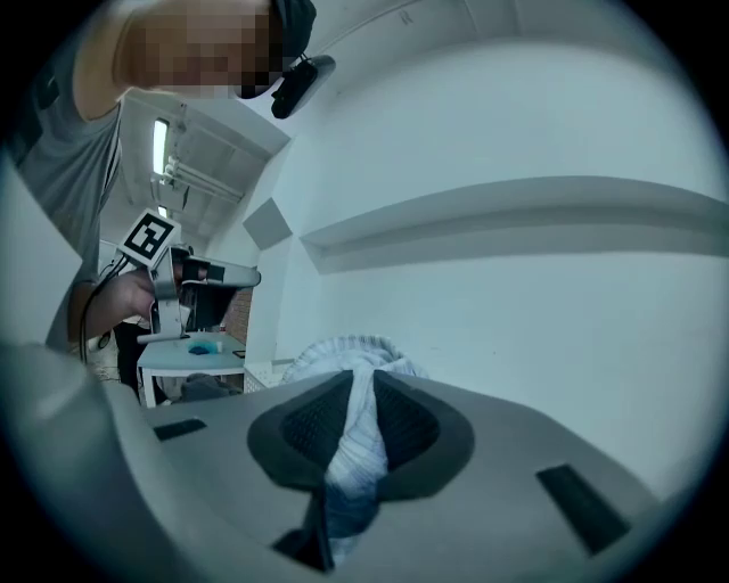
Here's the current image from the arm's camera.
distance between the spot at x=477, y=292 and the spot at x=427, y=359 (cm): 25.8
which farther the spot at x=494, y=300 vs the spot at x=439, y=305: spot at x=439, y=305
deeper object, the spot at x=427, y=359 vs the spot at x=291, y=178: spot at x=291, y=178
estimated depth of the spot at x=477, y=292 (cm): 46.1
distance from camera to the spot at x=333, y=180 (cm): 70.0
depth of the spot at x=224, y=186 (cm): 188.2
